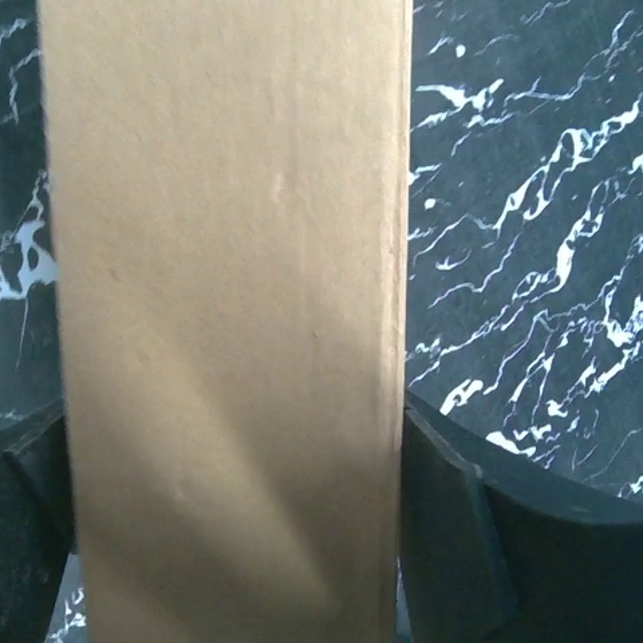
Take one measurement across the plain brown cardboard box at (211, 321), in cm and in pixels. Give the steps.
Real span ≈ 6.4 cm
Edges: (62, 321), (402, 321)
Apparent span = 402 − 62 = 340 px
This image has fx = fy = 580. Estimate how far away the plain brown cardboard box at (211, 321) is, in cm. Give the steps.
Distance from the camera = focal length × real span ÷ apparent span = 580 × 6.4 ÷ 340 = 10.9 cm
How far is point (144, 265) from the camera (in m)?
0.107
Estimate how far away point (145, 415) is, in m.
0.111
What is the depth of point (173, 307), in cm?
10.8
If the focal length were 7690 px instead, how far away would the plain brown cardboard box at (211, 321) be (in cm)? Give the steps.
Distance from the camera = focal length × real span ÷ apparent span = 7690 × 6.4 ÷ 340 = 144.8 cm
